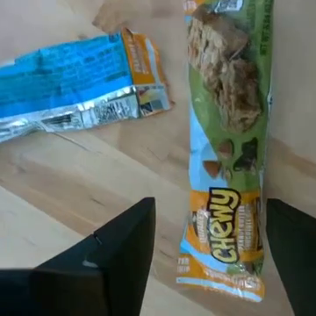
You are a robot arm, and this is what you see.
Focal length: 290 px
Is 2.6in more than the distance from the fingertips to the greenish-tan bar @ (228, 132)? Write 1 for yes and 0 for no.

1

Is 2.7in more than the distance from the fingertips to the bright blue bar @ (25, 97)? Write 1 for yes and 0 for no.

0

